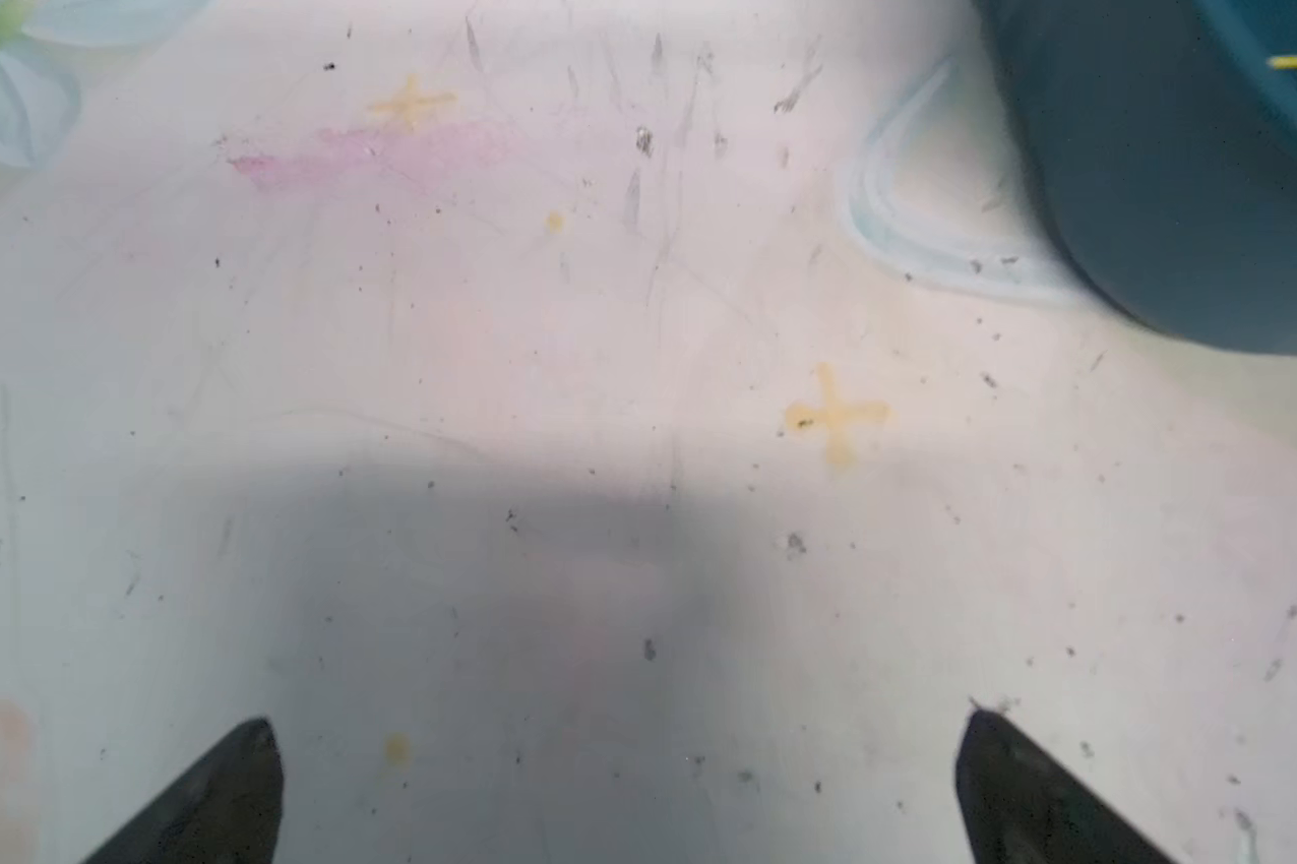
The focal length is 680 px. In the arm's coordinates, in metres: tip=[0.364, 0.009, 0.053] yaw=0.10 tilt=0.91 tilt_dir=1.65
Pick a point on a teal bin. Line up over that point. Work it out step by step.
Teal bin: at (1141, 159)
Where the gripper would land: (598, 732)
Offset right in the image ≈ 0.110 m
Offset up in the image ≈ 0.097 m
Image right, in the arm's axes = (cos(yaw), sin(yaw)) = (cos(0.10), sin(0.10)) = (0.995, 0.100)
Image up, in the arm's axes = (-sin(yaw), cos(yaw)) = (-0.100, 0.995)
Move = offset right × image right + offset up × image up = 0.110 × (0.995, 0.100) + 0.097 × (-0.100, 0.995) = (0.100, 0.108) m
Goal = tip + move = (0.364, 0.009) + (0.100, 0.108) = (0.464, 0.117) m
Distance to move = √(0.100² + 0.108²) = 0.147 m
Already lined up (within 0.02 m)? 0.147 ≥ 0.02, so no
